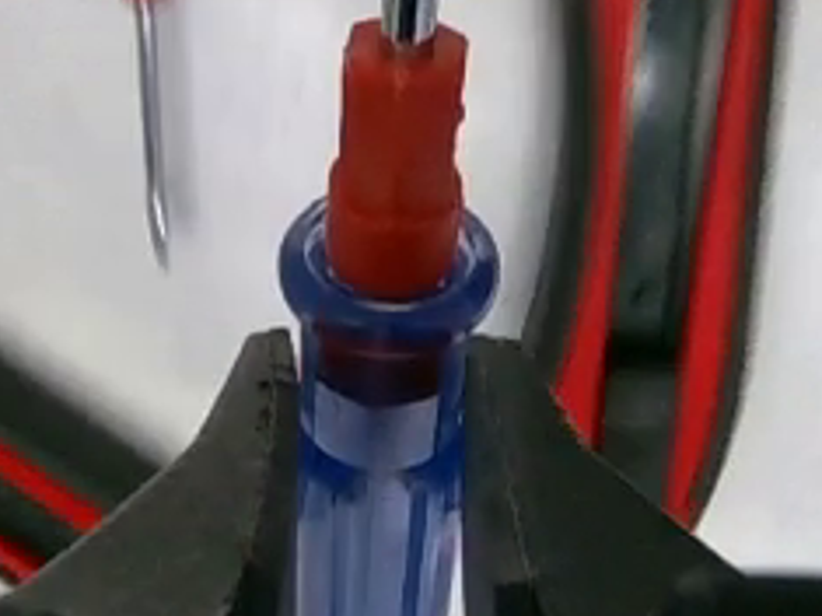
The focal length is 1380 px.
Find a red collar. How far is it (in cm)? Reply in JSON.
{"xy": [397, 222], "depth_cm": 12.0}
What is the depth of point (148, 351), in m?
0.236
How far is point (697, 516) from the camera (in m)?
0.239
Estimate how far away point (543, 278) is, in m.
0.228
